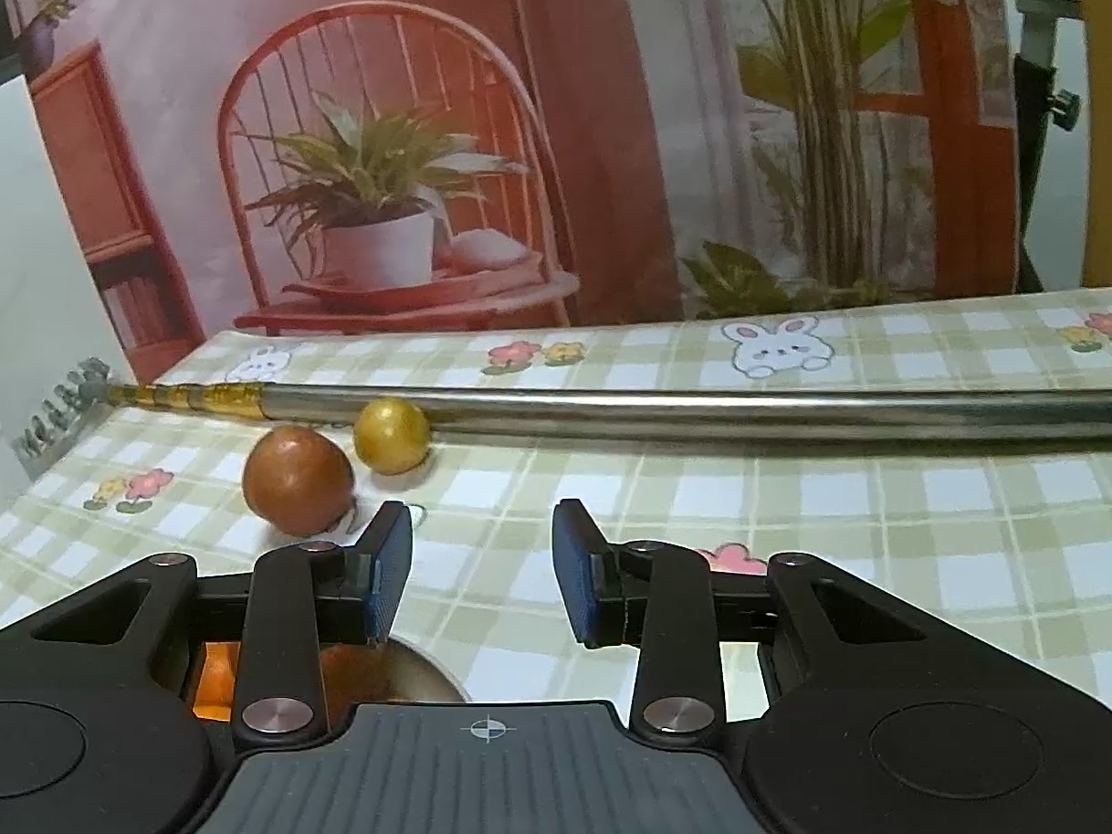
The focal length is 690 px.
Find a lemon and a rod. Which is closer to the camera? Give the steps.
Lemon: at (392, 432), depth ≈ 40.1 cm
Rod: at (1051, 419), depth ≈ 26.1 cm
Depths: 26.1 < 40.1
Closer to the camera: rod
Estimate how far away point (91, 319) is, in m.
1.304
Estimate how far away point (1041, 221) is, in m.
0.739
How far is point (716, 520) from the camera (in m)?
0.314
